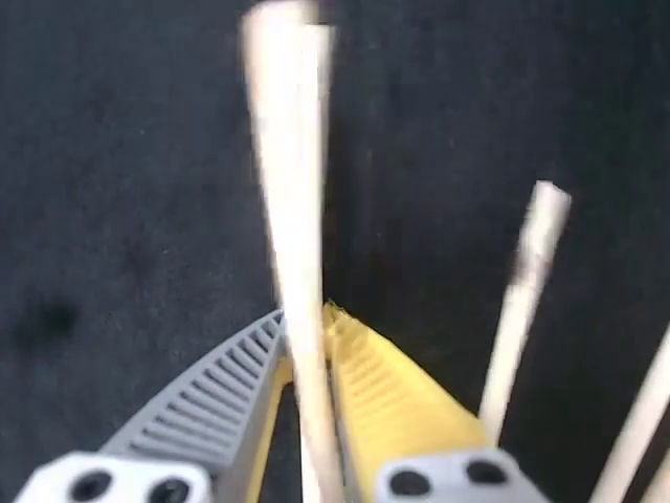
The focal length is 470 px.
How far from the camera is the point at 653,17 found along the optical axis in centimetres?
9.6

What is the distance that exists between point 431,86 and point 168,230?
0.226 ft

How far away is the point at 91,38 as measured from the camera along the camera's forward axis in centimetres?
10.8

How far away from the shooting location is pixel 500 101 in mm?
102

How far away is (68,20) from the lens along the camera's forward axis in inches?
4.24

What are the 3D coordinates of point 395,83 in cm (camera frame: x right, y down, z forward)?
(1.6, -3.5, 10.4)

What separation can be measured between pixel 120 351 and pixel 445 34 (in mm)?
106

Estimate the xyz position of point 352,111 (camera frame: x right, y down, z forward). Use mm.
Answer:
(6, -30, 106)

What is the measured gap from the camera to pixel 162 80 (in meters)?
0.108

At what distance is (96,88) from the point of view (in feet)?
0.360

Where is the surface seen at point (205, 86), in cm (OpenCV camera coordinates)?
(-2.7, -3.6, 10.8)

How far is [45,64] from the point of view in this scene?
0.361ft

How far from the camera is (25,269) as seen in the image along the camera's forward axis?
0.118 metres

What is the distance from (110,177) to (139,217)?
0.038 feet

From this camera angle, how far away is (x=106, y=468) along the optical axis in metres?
0.074
